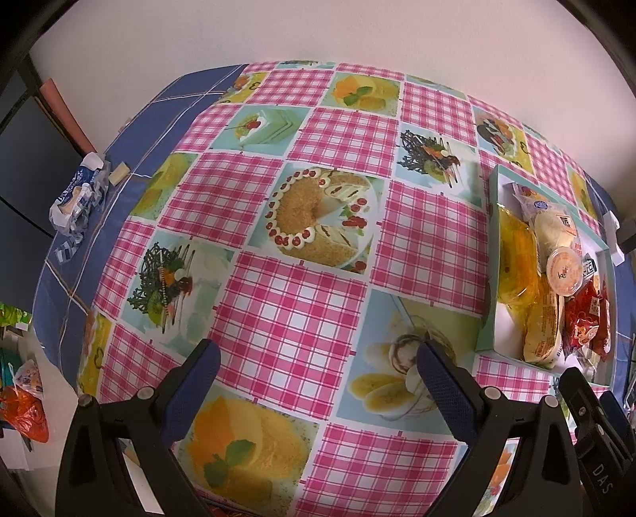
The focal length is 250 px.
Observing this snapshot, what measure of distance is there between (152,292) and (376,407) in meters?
0.245

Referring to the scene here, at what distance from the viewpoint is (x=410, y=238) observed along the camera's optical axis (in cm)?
22.4

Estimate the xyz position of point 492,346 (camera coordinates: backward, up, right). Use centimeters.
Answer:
(-15.4, -6.0, 14.3)

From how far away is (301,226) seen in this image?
0.232 metres

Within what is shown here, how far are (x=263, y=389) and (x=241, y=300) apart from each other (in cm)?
8.1

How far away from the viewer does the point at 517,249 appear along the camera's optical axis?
17.1cm

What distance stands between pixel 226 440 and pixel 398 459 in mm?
148

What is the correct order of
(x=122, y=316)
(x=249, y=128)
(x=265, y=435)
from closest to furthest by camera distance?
(x=265, y=435) → (x=122, y=316) → (x=249, y=128)

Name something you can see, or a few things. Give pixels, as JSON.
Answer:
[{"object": "crumpled blue-white wrapper", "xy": [78, 195]}]

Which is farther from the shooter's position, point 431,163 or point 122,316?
point 431,163

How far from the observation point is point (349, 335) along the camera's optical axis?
0.643ft

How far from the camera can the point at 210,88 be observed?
0.360m

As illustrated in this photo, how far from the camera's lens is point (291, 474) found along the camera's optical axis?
15.3cm

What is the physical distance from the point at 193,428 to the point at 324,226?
9.06 inches

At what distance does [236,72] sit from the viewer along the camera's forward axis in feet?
1.238

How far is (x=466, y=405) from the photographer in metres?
0.063

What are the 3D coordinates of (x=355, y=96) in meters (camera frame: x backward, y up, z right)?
(-0.305, 0.275, 0.060)

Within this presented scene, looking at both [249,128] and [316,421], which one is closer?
[316,421]
